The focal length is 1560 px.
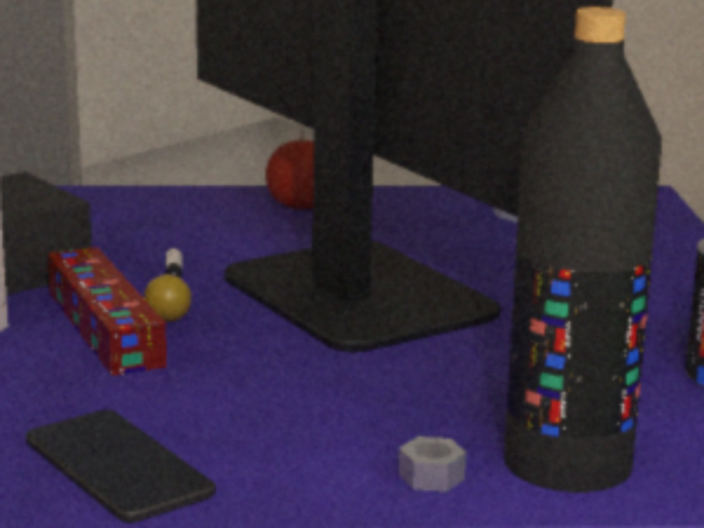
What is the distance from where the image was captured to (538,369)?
1.02 metres

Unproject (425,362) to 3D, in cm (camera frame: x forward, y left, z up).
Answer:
(123.8, -5.8, -7.8)

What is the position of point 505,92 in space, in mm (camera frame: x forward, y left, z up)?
(1141, -112, 125)

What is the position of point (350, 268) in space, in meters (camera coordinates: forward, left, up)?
(1.325, 0.001, -0.004)

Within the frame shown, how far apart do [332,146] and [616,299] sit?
38.3 cm

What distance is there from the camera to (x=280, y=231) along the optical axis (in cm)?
153.9

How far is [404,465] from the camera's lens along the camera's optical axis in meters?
1.04

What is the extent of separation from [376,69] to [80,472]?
436 millimetres

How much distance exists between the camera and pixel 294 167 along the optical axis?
1.56 metres

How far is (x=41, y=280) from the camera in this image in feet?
4.51

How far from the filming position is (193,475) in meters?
1.03

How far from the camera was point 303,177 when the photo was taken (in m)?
1.56

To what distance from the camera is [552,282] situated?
995 millimetres

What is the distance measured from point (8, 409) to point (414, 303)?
36.7cm

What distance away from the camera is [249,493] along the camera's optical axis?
1026mm
